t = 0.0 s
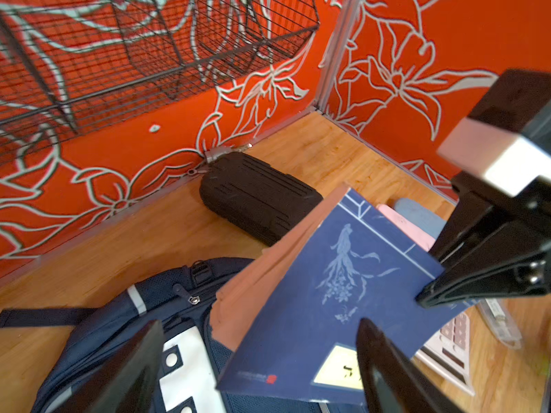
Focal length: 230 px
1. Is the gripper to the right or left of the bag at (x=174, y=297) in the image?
right
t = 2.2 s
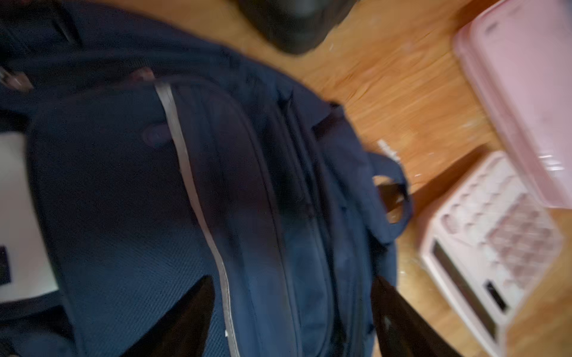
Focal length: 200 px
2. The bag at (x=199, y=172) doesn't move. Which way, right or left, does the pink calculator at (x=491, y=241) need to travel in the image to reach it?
left
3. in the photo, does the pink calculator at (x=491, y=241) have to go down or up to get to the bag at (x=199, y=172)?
up
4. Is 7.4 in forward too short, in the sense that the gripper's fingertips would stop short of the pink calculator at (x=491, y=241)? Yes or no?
no
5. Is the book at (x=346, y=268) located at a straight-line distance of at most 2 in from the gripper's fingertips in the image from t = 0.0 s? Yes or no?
no
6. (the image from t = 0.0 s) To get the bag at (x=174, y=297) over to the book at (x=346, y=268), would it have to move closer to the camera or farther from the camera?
closer
